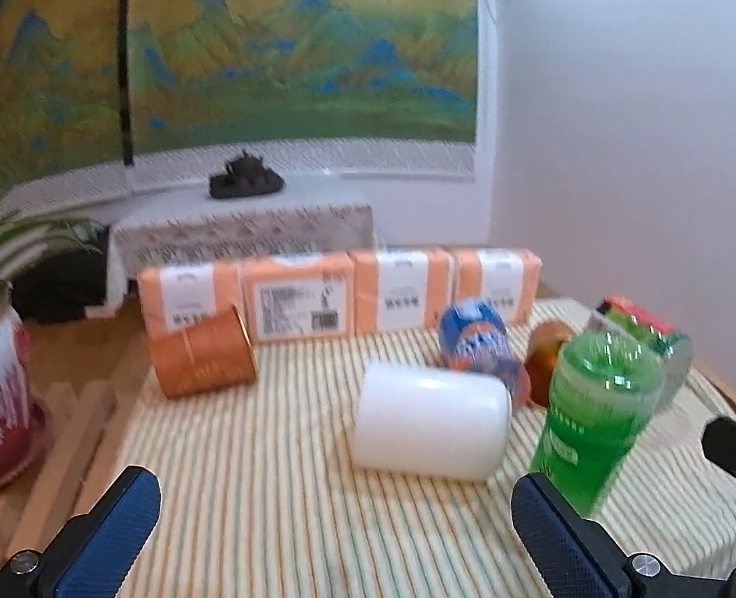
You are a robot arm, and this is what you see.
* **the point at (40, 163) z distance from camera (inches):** 54.4
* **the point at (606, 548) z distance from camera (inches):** 2.6
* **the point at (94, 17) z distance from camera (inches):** 47.8
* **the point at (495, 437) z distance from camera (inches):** 9.8
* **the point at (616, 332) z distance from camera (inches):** 13.9
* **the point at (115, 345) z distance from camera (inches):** 40.7
